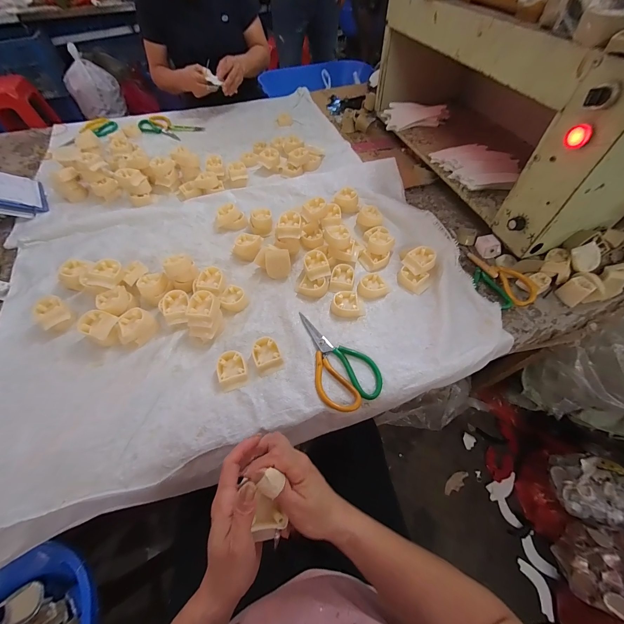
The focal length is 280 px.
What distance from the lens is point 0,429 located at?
1.354 feet

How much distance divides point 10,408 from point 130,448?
0.703ft

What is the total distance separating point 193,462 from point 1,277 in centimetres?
58.3

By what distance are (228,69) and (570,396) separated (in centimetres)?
151.8

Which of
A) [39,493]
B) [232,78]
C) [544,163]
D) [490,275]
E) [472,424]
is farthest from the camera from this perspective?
[472,424]

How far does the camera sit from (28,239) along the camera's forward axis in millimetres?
641

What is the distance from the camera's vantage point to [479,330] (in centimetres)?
48.7

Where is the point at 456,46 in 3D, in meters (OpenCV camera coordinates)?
(0.295, -0.543, 0.567)

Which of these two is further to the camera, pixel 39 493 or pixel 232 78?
pixel 232 78

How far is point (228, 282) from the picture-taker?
570mm

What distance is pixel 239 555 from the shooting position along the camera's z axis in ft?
0.80

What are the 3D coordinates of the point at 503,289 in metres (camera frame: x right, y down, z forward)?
(0.367, -0.044, 0.530)

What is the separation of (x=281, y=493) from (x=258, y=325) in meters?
0.29

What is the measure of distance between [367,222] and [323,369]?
0.36 m

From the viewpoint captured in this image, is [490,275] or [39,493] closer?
[39,493]

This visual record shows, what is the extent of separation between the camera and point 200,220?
0.69 meters

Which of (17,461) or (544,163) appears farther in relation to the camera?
(544,163)

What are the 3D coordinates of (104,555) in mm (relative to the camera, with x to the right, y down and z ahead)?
(-648, 759, 865)

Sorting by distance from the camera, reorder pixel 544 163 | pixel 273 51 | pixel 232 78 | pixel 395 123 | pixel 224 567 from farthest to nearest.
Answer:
pixel 273 51 → pixel 232 78 → pixel 395 123 → pixel 544 163 → pixel 224 567

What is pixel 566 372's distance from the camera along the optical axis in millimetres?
809

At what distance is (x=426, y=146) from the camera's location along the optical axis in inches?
30.31

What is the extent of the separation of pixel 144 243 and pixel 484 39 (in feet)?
2.59

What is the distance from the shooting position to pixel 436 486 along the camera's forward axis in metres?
0.98
